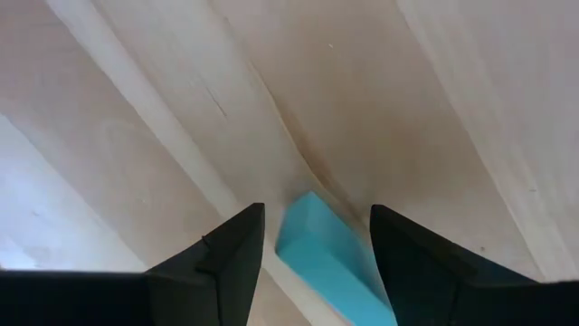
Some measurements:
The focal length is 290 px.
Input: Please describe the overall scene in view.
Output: A close view shows a pale, wood-like surface with diagonal bands of lighter and darker tone. A teal, block-like object lies at the lower part of the view, between two black gripper fingers. A brighter area is visible at the left edge.
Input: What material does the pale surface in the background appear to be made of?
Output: The surface appears to be made of wood.
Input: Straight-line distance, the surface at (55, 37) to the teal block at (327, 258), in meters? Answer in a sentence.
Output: They're about 0.123 m apart.
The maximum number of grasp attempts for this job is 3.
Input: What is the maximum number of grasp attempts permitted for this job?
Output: The maximum number of grasp attempts permitted is 3.
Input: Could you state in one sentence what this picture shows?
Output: The picture shows two black gripper fingers on either side of a teal, block-like object in front of a light wooden surface.
